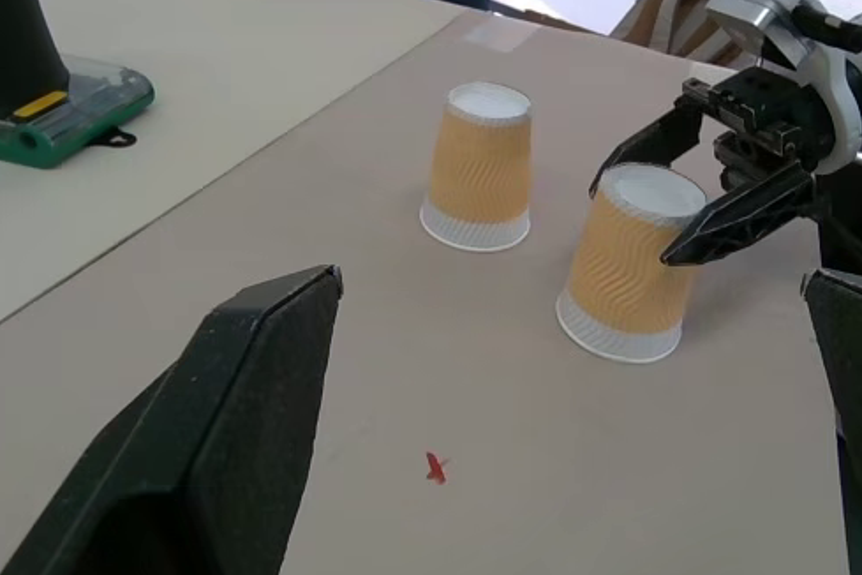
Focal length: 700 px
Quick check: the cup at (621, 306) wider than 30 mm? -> Yes.
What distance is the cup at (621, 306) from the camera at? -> Approximately 34.4 cm.
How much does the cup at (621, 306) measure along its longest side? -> Approximately 10.0 cm.
